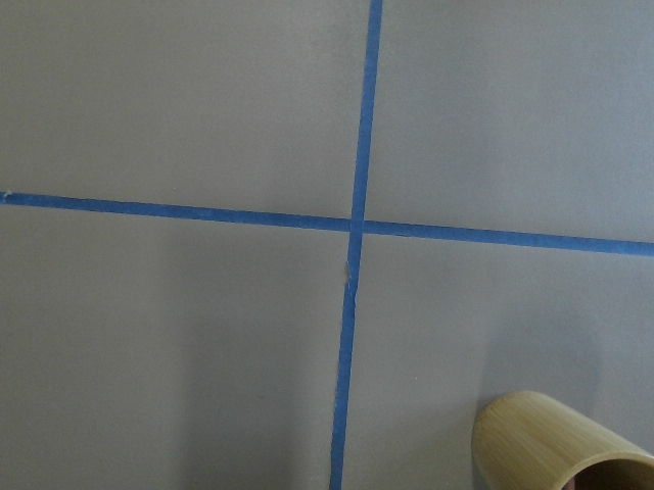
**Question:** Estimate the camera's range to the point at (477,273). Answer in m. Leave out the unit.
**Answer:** 0.36

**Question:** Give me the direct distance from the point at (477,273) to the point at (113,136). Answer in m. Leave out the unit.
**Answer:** 0.31

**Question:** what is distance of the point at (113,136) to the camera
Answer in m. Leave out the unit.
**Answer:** 0.38

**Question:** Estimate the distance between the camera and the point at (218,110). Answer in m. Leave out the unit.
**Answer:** 0.38

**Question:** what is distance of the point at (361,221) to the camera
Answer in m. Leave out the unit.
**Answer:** 0.37

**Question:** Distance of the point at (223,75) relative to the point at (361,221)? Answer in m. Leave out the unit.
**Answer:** 0.16

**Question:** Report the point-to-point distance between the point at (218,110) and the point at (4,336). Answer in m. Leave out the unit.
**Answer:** 0.25

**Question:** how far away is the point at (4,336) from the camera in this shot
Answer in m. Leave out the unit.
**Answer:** 0.37

